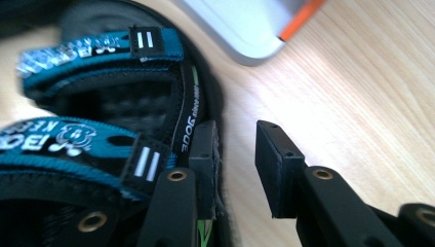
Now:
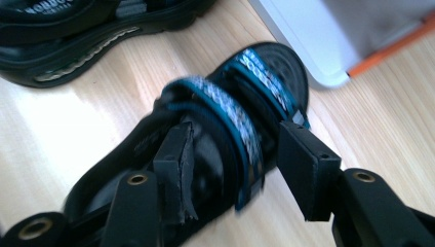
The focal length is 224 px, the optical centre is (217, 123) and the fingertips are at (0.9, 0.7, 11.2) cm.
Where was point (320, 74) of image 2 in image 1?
[248, 47]
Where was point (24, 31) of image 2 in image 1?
out of view
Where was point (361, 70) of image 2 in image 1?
[295, 29]
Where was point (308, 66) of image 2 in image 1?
[231, 41]
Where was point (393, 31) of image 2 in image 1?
out of view
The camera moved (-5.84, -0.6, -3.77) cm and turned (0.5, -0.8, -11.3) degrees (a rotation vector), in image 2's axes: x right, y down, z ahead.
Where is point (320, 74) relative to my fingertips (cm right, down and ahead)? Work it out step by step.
Match in image 1: (248, 47)
Lens distortion: small
With the camera's turn undone = (248, 47) rotated by (-0.5, 0.8, 11.3) degrees = (265, 57)
Parallax in x = 265 − 320 = -55 px
Pixels from centre = 265 − 217 = 48 px
Depth = (focal length × move right − pixels from centre × move ahead) / parallax = (224 × (-5.84) − 48 × (-3.77)) / (-55) = (-1308.16 − (-180.96)) / (-55) = -1127.2 / (-55) = 20.5 cm
Right of the camera = (x − centre x) × depth / focal length = (320 − 217) × 20.5 / 224 = 9.4 cm
Down from the camera = (y − centre y) × depth / focal length = (74 − 123) × 20.5 / 224 = -4.5 cm
Offset = (right, down, depth) − fingertips = (9.4, -4.5, 20.5) − (0.9, 0.7, 11.2) = (8.5, -5.2, 9.3) cm
Between the fingers? no
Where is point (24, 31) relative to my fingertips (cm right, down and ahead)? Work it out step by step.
Match in image 1: out of view, so can't triangulate
Depth ≈ 12.5 cm
Right of the camera = (x − centre x) × depth / focal length = (24 − 217) × 12.5 / 224 = -10.8 cm
Down from the camera = (y − centre y) × depth / focal length = (31 − 123) × 12.5 / 224 = -5.1 cm
Offset = (right, down, depth) − fingertips = (-10.8, -5.1, 12.5) − (0.9, 0.7, 11.2) = (-11.7, -5.8, 1.3) cm
Between the fingers? no
